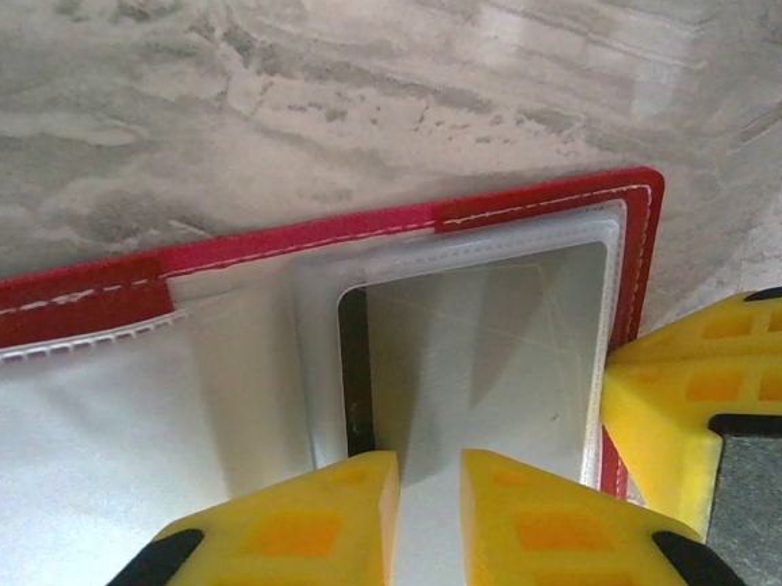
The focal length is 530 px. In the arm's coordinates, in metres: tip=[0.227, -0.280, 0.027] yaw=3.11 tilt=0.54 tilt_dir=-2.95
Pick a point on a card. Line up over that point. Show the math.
Card: at (480, 360)
Spot straight below the gripper: (413, 463)
Gap right in the image ≈ 0.013 m
Gap up in the image ≈ 0.018 m
Image right, in the arm's axes = (cos(yaw), sin(yaw)) = (cos(3.11), sin(3.11)) = (-1.000, 0.032)
Image up, in the arm's axes = (-sin(yaw), cos(yaw)) = (-0.032, -1.000)
Move = gap right × image right + gap up × image up = 0.013 × (-1.000, 0.032) + 0.018 × (-0.032, -1.000) = (-0.014, -0.018) m
Goal = tip + move = (0.227, -0.280) + (-0.014, -0.018) = (0.213, -0.298) m
Length of the move = √((-0.014)² + (-0.018)²) = 0.023 m
Lined up already (within 0.02 m)? 0.023 ≥ 0.02, so no
